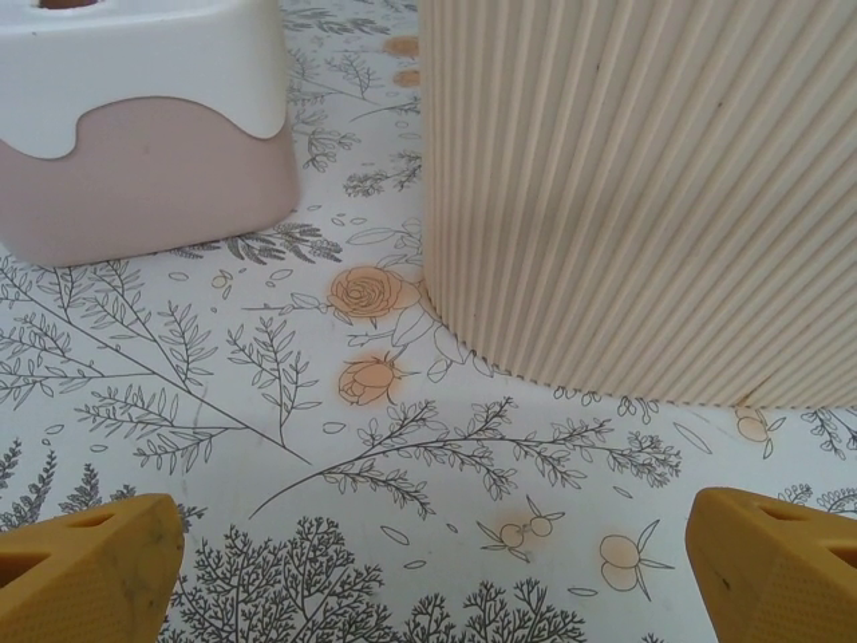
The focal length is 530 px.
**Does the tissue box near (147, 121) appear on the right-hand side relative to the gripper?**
no

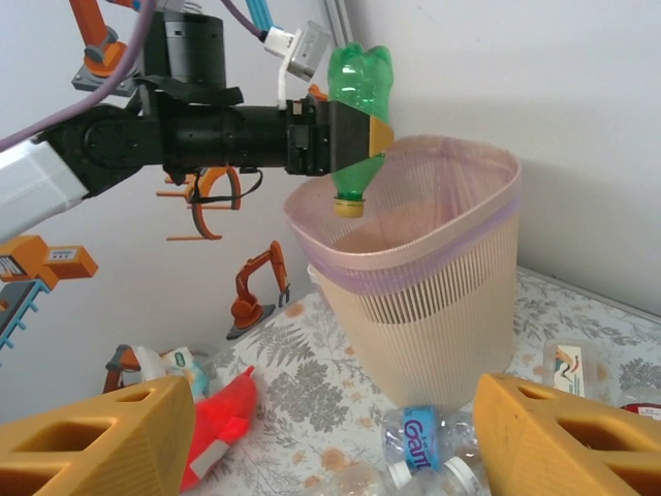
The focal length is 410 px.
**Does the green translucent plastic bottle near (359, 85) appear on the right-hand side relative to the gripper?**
yes

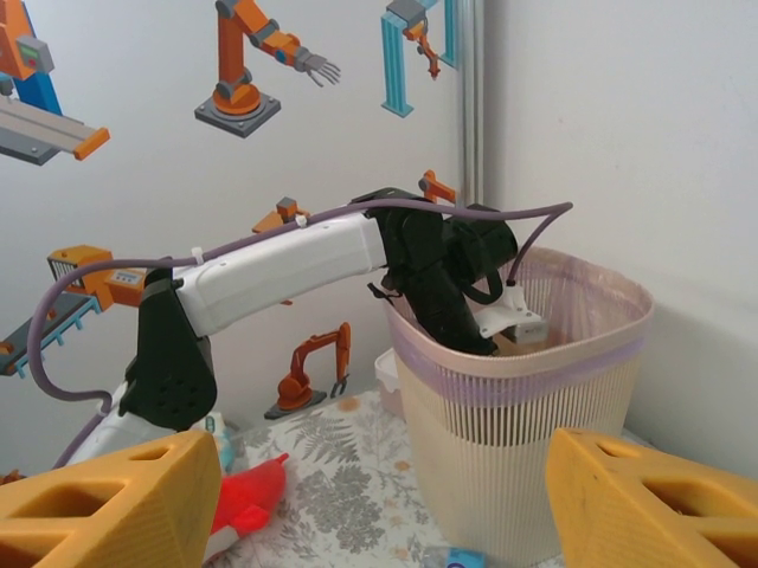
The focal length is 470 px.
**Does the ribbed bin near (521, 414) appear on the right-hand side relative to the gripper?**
yes

